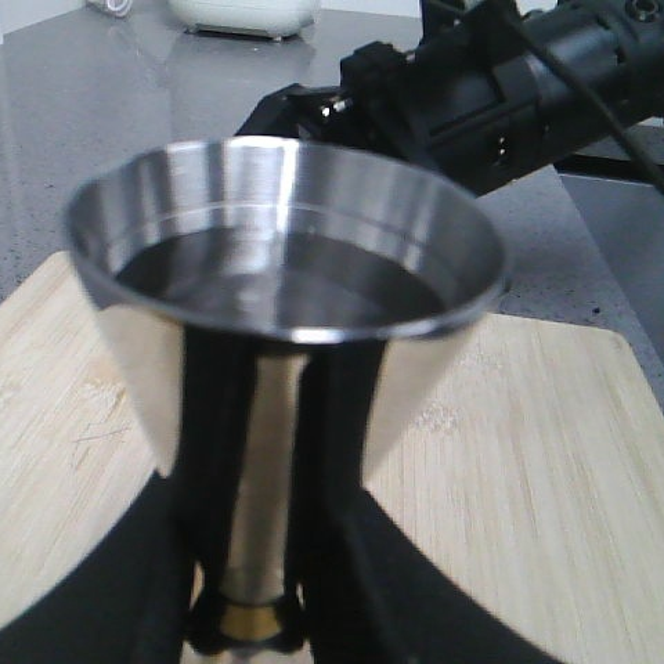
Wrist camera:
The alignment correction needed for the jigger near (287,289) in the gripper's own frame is 0 cm right and 4 cm up.
